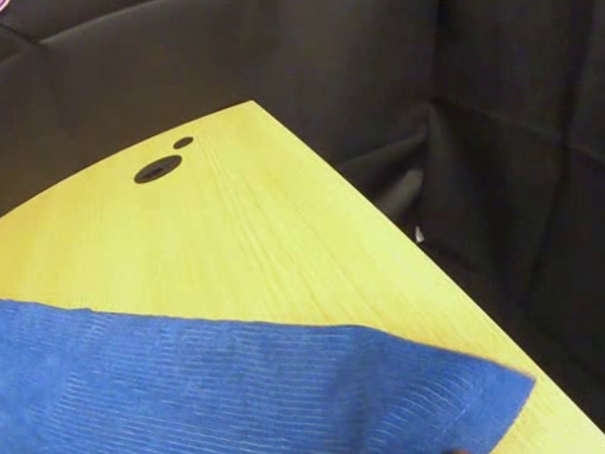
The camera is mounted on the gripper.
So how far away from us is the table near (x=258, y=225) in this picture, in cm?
25.8
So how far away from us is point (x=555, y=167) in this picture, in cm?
45.8
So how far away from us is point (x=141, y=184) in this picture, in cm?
38.8
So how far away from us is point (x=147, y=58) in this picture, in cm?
46.9
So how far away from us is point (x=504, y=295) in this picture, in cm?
62.5
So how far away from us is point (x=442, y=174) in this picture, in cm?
68.3
